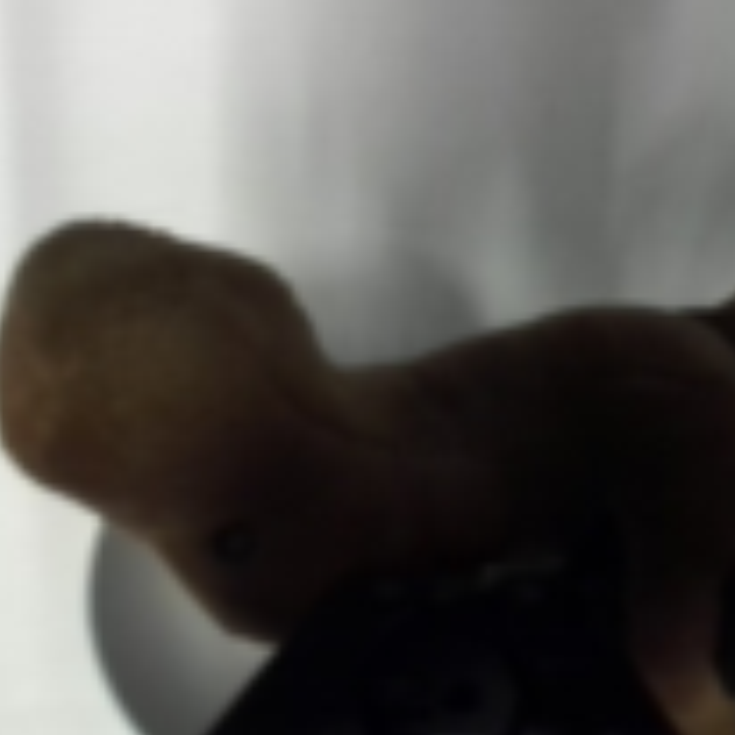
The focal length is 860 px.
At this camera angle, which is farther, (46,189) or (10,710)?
(10,710)

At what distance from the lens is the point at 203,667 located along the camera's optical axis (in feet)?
1.096

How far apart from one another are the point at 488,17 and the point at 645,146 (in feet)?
0.231

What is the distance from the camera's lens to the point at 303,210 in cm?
32.3

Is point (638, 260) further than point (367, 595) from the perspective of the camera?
Yes

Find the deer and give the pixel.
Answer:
[538,445]

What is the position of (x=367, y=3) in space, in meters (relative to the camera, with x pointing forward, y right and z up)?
(0.304, 0.001, 0.123)

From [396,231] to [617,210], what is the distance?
0.268 feet

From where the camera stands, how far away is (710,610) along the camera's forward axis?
4.88 inches

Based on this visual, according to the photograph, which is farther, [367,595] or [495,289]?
[495,289]

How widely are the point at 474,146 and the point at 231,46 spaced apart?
0.289 feet

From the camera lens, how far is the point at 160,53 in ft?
1.034

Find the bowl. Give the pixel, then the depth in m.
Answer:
[160,645], 0.322 m

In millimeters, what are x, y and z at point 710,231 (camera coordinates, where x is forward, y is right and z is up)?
(309, 127, 51)

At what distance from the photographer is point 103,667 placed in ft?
0.993

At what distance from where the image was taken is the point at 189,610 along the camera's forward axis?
1.098ft

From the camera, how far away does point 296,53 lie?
1.019ft

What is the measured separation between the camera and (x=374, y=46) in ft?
1.008

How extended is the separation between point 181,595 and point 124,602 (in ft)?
0.087
